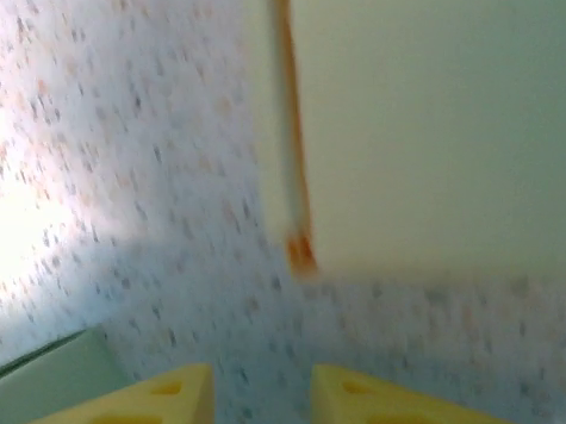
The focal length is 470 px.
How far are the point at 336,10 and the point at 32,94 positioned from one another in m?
0.115

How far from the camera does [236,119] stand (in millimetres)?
107

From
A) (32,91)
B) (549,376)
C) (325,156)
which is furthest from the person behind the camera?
(32,91)

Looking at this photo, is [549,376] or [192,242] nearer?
[549,376]

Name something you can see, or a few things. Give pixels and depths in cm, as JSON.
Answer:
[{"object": "closed pale yellow box", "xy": [443, 89], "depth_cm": 4.9}]

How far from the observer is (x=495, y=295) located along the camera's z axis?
0.295ft

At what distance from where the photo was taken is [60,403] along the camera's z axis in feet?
0.375

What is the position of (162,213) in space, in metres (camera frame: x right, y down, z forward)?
(-0.031, 0.000, 0.120)

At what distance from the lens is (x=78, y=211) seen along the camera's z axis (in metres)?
0.133

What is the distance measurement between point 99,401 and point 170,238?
5.4cm

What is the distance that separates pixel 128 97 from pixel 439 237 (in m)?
0.094

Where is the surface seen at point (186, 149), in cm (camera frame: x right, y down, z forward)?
(-2.4, -1.5, 11.4)

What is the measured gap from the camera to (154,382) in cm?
8.0

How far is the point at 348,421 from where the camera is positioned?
0.067 m

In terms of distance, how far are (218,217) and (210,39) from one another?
41 mm

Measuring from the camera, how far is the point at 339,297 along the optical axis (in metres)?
0.103

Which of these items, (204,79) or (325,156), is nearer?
(325,156)

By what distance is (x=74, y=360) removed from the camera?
12.6 centimetres
